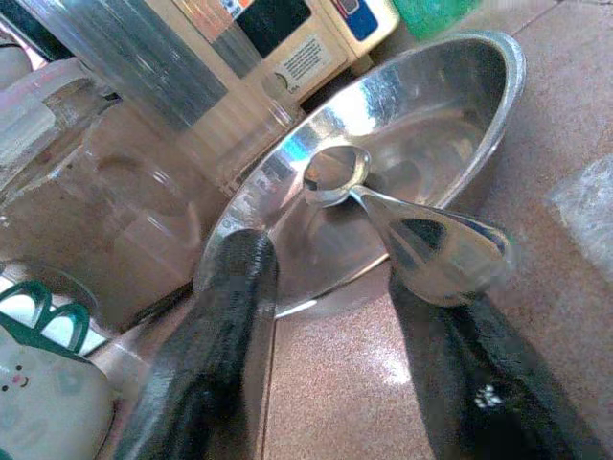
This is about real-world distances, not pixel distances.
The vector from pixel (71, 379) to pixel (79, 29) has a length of 20.5 centimeters.
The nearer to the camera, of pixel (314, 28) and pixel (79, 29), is pixel (79, 29).
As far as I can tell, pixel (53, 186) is 20.4 centimeters from the camera.
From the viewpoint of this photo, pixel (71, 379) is 19.6 centimeters away.
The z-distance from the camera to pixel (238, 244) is 9.7 centimeters.
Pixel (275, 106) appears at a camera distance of 28.4 centimeters.
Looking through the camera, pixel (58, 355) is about 19.9 centimeters away.
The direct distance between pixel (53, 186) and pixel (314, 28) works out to 20.4 centimeters.
